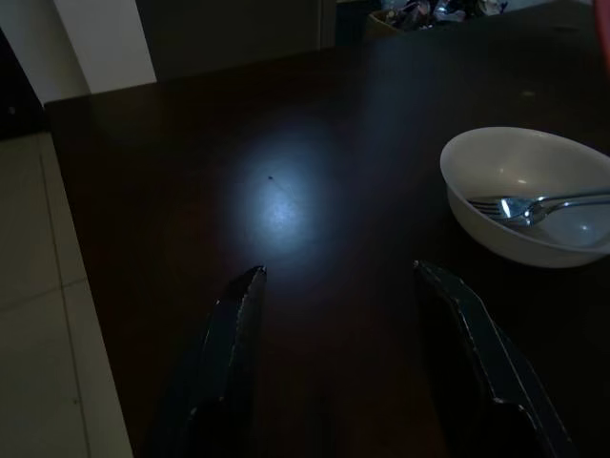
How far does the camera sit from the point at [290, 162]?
Roughly 37.4 centimetres.
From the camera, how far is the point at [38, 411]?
Somewhere near 83.8 centimetres.
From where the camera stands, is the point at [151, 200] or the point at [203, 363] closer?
The nearer one is the point at [203, 363].
